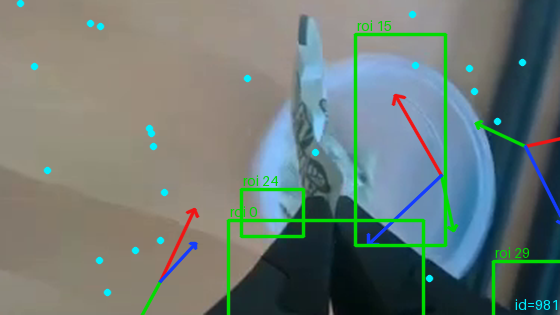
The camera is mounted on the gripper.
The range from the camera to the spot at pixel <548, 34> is 12.5 inches.
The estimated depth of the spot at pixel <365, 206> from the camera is 11.6 inches.
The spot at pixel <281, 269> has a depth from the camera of 2.7 inches.
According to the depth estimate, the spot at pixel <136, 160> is 10.3 inches from the camera.
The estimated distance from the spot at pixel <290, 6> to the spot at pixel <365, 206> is 5.0 inches.
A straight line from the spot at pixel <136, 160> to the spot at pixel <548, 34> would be 10.7 inches long.
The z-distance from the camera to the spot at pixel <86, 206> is 10.0 inches.
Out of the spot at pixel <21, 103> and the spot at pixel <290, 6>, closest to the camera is the spot at pixel <21, 103>.
